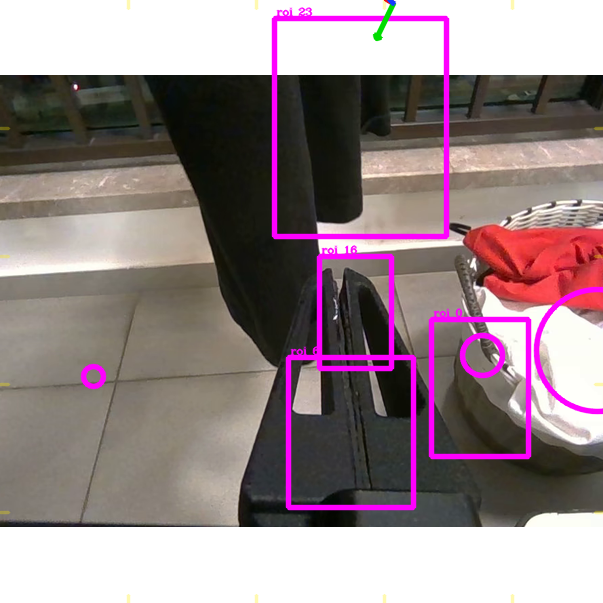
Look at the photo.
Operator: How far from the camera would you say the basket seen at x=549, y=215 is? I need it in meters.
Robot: About 0.664 m.
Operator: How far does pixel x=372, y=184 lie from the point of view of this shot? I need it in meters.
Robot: About 0.847 m.
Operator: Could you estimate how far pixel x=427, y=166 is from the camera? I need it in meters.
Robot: About 0.856 m.
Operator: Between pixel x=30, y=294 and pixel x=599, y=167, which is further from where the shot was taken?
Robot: Pixel x=30, y=294.
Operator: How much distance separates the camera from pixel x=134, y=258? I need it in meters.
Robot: About 0.974 m.
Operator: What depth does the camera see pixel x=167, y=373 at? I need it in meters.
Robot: About 0.869 m.
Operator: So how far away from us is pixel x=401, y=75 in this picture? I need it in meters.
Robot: About 0.827 m.
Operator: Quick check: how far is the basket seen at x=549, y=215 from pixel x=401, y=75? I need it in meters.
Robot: About 0.379 m.
